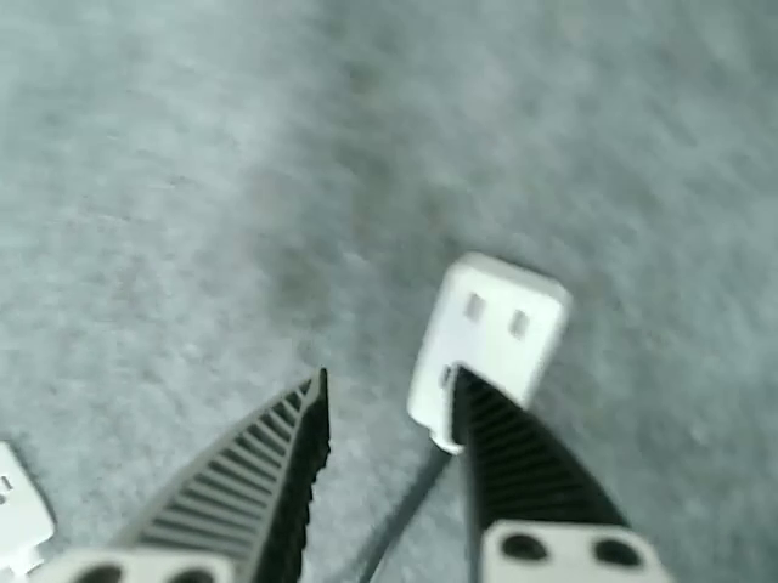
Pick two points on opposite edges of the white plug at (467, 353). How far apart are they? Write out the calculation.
Physical span ~ 3.7 cm
Edges: (425, 338), (538, 379)
Apparent span = sqrt((538 - 425)**2 + (379 - 338)**2) = 120 px
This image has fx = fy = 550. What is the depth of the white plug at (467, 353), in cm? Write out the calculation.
Distance = focal length * physical span / apparent span = 550 * 3.7 / 120 = 17.0 cm
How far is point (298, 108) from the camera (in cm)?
19.0
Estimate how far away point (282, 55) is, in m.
0.19
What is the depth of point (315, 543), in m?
0.20
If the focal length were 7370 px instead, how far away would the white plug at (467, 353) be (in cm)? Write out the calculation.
Distance = focal length * physical span / apparent span = 7370 * 3.7 / 120 = 227.2 cm
